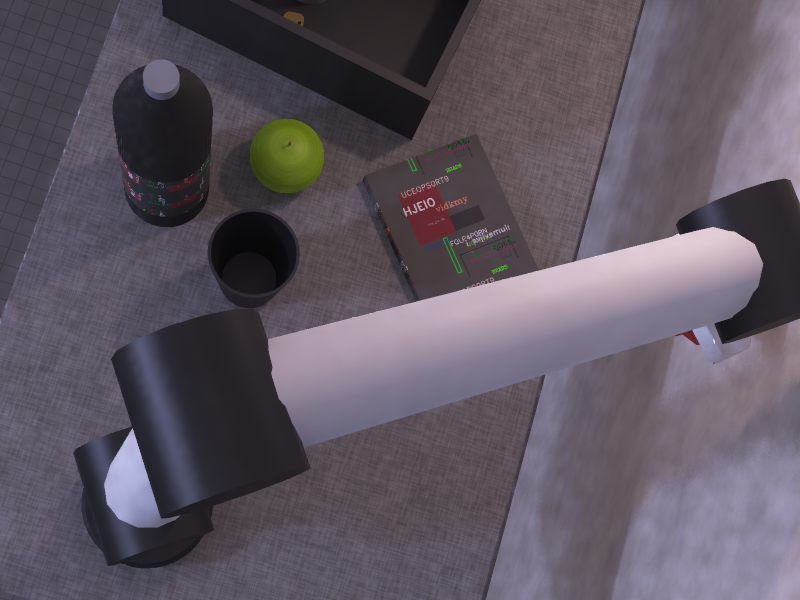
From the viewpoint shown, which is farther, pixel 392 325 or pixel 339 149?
pixel 339 149

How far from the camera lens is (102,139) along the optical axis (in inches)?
56.60

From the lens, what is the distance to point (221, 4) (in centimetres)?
138.2

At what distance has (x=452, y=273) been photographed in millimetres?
1445

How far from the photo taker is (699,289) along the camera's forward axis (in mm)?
1022

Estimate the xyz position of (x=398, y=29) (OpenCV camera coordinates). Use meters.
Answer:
(-0.002, -0.299, 1.512)

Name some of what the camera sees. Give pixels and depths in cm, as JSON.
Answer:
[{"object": "book", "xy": [449, 220], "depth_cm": 145.7}, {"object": "bottle", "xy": [164, 142], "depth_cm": 119.1}]

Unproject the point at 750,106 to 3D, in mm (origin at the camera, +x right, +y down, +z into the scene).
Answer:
(402, -222, 1570)

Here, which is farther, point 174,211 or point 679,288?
point 174,211

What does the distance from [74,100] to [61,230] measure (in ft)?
2.808

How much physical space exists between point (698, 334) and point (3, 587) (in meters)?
0.705

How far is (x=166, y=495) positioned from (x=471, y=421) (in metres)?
0.648

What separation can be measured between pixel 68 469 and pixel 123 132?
1.196ft

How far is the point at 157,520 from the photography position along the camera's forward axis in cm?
111.1

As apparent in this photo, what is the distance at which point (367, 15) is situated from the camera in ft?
4.954

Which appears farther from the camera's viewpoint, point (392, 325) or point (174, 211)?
point (174, 211)

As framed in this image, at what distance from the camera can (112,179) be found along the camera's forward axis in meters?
1.430

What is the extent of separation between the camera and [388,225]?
1.446 metres
